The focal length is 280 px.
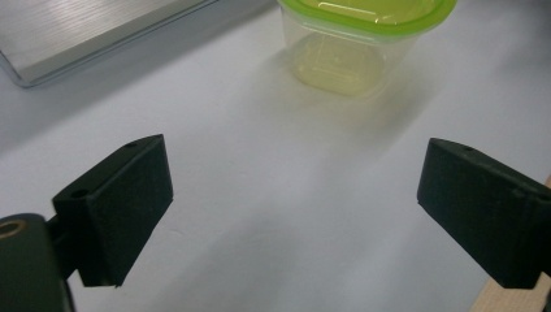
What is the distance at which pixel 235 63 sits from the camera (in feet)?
0.676

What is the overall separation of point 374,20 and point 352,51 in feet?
0.267

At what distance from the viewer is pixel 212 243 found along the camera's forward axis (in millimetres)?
137

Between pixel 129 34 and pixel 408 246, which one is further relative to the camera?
pixel 129 34

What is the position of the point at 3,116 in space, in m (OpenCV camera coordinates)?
(-0.168, -0.025, 0.173)

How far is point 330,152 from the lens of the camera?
0.551ft

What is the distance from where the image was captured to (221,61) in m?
0.206

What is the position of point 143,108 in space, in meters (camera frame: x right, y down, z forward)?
(-0.085, -0.031, 0.180)

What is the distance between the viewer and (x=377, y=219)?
0.483 feet

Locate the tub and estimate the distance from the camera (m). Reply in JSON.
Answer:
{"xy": [360, 39], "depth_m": 0.136}

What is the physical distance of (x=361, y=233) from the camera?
14.3 centimetres

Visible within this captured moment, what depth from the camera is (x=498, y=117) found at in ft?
0.620

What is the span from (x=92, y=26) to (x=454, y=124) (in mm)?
257

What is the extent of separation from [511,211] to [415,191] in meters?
0.095

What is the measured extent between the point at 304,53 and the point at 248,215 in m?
0.133

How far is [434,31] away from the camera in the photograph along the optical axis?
0.236m

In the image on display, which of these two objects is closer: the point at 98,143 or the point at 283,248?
the point at 283,248

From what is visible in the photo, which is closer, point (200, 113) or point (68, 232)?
point (68, 232)
